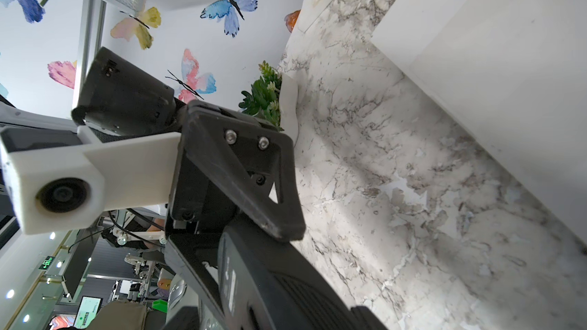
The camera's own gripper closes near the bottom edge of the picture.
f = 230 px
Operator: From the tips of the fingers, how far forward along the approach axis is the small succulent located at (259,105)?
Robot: 33.5 centimetres.
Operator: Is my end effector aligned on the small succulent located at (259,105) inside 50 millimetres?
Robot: Yes.
